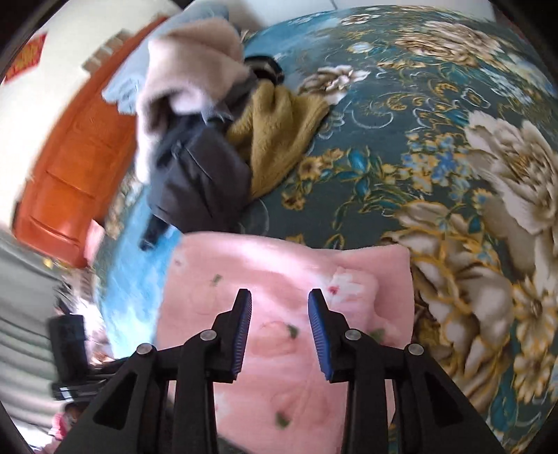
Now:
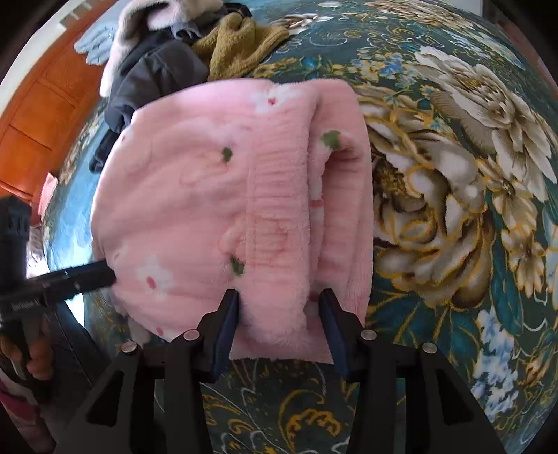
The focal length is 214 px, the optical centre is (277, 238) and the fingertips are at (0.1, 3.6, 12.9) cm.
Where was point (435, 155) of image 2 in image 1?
[474, 294]
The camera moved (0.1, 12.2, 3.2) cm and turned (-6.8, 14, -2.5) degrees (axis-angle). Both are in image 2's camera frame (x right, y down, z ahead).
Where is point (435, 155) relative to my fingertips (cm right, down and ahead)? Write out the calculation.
Match in image 1: (474, 294)
Lens distortion: too large to triangulate
Depth by eye ≈ 14.8 cm
Right of the camera ≈ 14.8 cm
Down from the camera ≈ -7.8 cm
Offset = (right, down, depth) − fingertips = (14.8, -7.8, 14.8) − (0.1, 3.6, 12.9) = (14.7, -11.4, 1.9) cm
Would closing now pinch that exact spot? no
